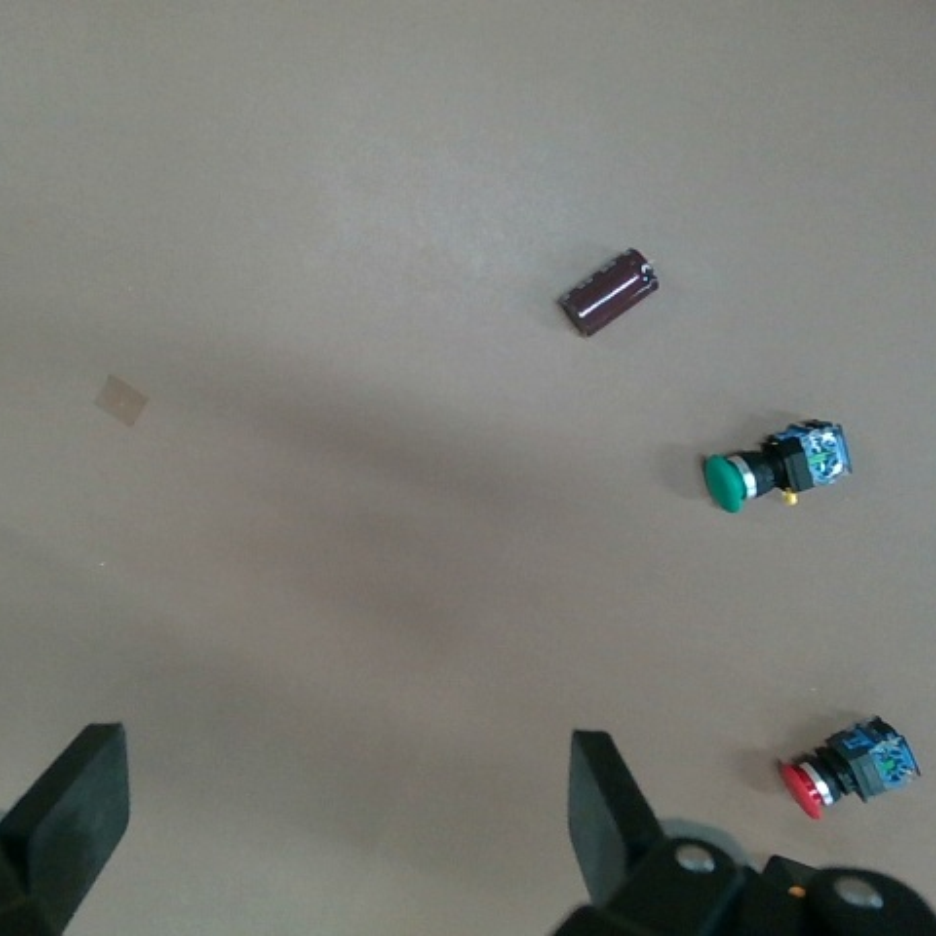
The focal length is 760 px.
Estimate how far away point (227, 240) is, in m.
0.474
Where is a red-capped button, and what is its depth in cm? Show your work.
Location: (847, 771)
Endpoints: (791, 791), (908, 743)
Span in the image = √((908 - 791)² + (791 - 743)²) = 126 px
Physical span ≈ 8.2 cm
Depth = focal length × physical span / span in the image = 760 × 8.2 / 126 = 49.5 cm
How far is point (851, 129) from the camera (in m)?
0.444
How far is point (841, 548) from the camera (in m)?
0.497
